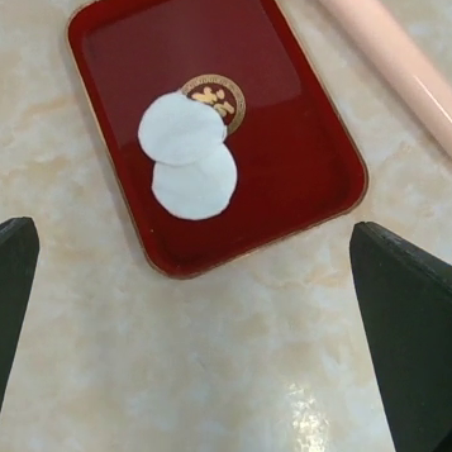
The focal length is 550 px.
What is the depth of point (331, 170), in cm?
40.1
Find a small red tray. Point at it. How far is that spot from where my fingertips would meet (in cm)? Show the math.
Where the fingertips would meet: pixel (188, 237), depth: about 14.9 cm
Small red tray: pixel (189, 33), depth: about 45.0 cm
Forward = object depth - fingertip depth = 45.0 - 14.9 = 30.1 cm
Right of the fingertips: about 0.0 cm
Down from the fingertips: about -12.8 cm
Total distance = sqrt(forward^2 + right^2 + down^2) = sqrt(30.1^2 + 0.0^2 + (-12.8)^2) = 32.7 cm
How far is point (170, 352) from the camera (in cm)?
38.1
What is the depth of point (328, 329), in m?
0.373
